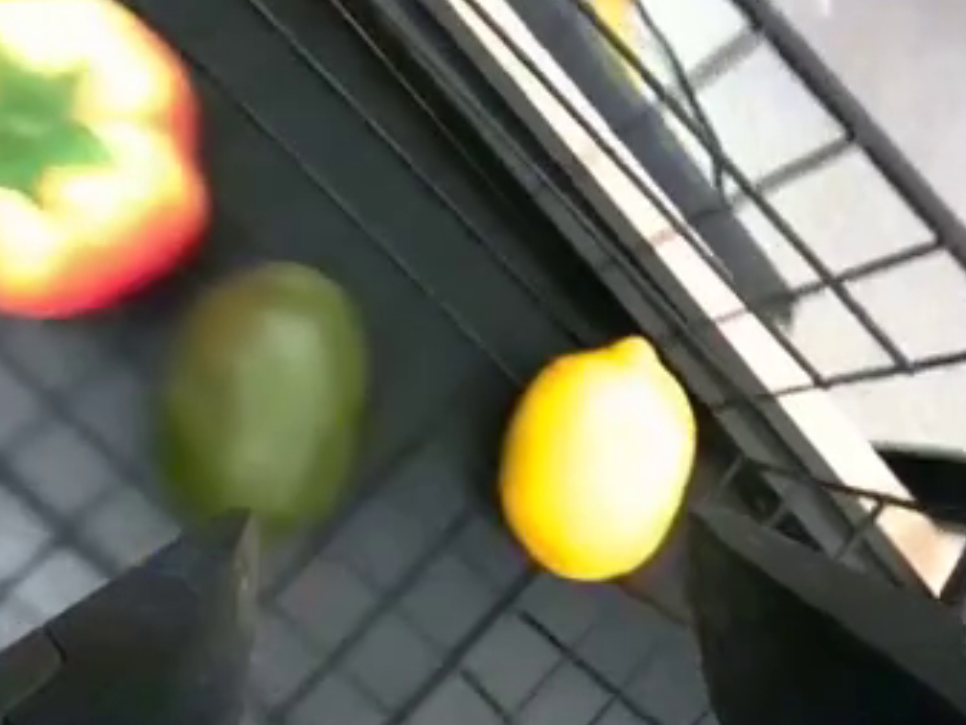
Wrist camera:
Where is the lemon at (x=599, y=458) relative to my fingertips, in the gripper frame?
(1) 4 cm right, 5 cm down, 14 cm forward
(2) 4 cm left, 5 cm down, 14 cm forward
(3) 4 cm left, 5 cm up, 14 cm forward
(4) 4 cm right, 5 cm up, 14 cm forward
(1)

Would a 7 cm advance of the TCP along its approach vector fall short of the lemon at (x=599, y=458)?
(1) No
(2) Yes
(2)

